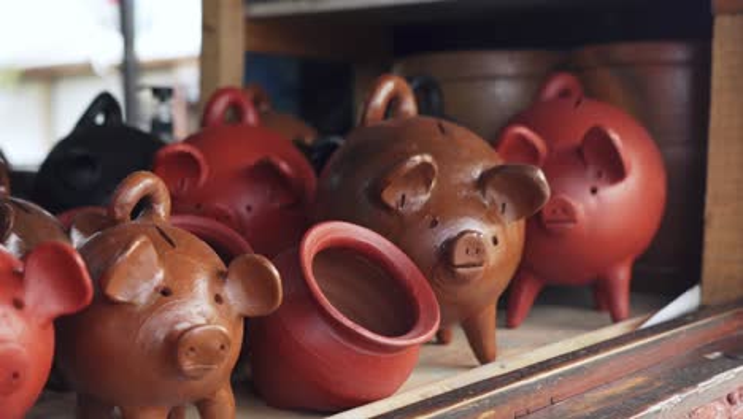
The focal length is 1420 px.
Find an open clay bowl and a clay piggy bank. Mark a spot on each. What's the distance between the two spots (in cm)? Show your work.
Open clay bowl: at (342, 321), depth ≈ 88.4 cm
Clay piggy bank: at (437, 205), depth ≈ 97.1 cm
Gap in the image plane ≈ 9.6 cm
Depth gap = 97.1 − 88.4 = 8.7 cm
Total distance = √(gap in the image plane² + depth gap²) = √(9.6² + 8.7²) = 13.0 cm
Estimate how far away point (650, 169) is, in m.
1.186
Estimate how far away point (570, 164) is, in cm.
115.4
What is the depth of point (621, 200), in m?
1.156
